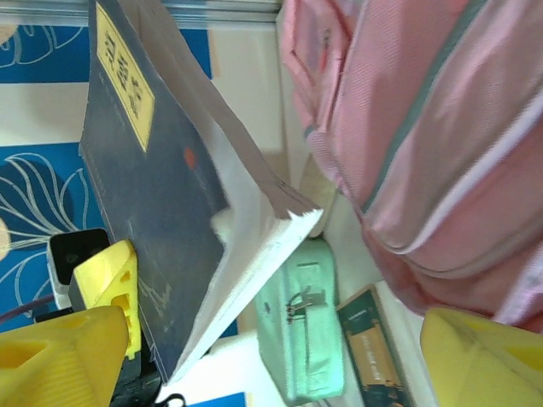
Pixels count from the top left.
Input: depth from camera for the tan pencil case near (320, 188)
(Unit: meters)
Output: 0.466 m from the camera.
Input: What is the depth value of the surface at (333, 28) in meters?
Output: Estimated at 0.299 m.
Input: Is the surface at (329, 334) at a shallower depth than the surface at (498, 14)? Reply YES or NO.
Output: NO
Input: Which has the larger distance to the camera, the surface at (239, 254) or the surface at (112, 251)?
Output: The surface at (112, 251) is the more distant one.
Input: camera to the surface at (176, 330) distance pls
(Unit: meters)
Output: Roughly 0.149 m.
